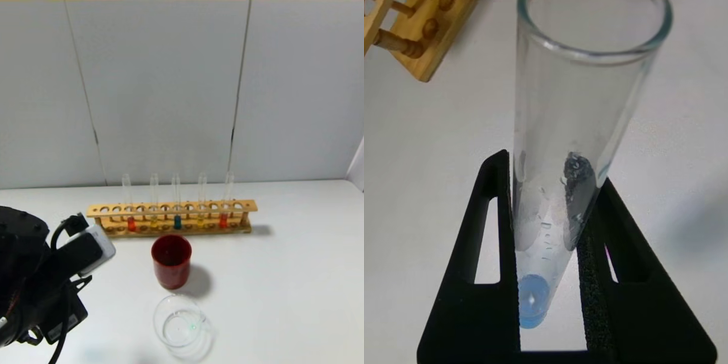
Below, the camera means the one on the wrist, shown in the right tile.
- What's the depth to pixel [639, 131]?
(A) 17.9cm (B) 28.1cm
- B
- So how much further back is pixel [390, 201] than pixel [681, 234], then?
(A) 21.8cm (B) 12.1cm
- B
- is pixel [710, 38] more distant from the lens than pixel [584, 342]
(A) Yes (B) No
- B
